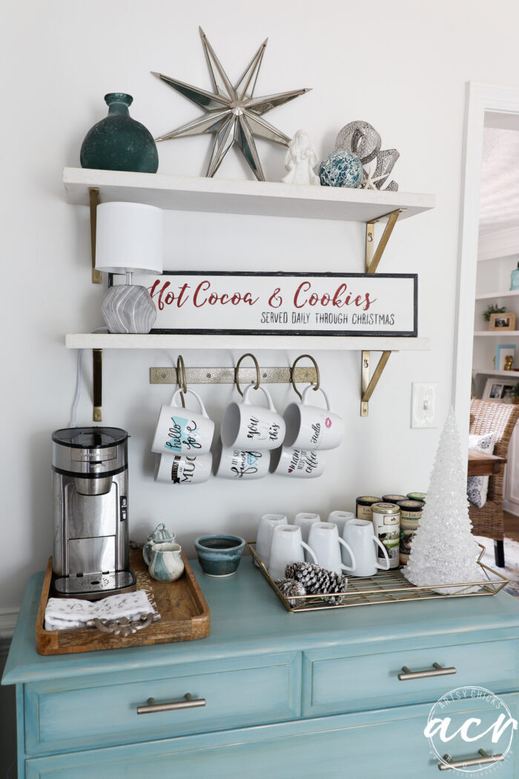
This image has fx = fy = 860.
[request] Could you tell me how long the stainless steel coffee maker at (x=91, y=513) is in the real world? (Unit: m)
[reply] 0.334 m
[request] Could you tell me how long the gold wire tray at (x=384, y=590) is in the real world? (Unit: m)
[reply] 0.468 m
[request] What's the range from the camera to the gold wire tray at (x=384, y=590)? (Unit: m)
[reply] 1.706 m
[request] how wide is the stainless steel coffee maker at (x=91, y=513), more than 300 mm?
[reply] no
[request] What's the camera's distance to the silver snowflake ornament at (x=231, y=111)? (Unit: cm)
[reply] 185.6 cm
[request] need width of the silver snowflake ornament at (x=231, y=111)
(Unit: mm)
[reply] 357 mm
